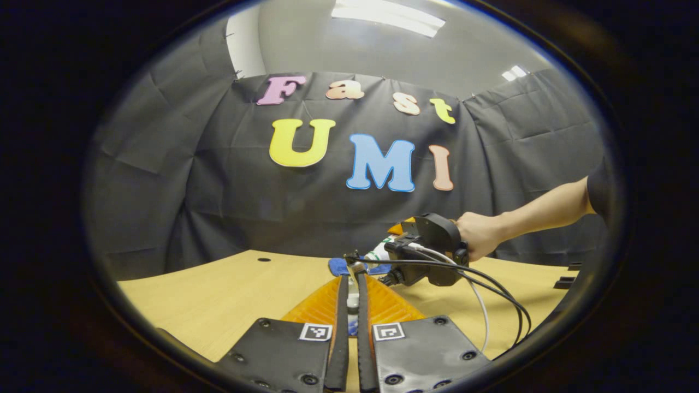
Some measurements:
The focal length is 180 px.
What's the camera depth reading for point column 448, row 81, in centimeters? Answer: It's 115.2 cm away.
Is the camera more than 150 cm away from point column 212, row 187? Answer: no
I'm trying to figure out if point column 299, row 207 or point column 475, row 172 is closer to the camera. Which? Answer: Point column 299, row 207 is the nearer one.
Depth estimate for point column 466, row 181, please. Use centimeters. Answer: It's about 94.8 cm away.
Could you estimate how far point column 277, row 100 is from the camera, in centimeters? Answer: Close to 87.4 cm.
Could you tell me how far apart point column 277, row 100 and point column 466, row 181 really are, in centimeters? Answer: It's about 134.2 cm.
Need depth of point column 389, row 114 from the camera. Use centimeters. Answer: The depth is 97.2 cm.
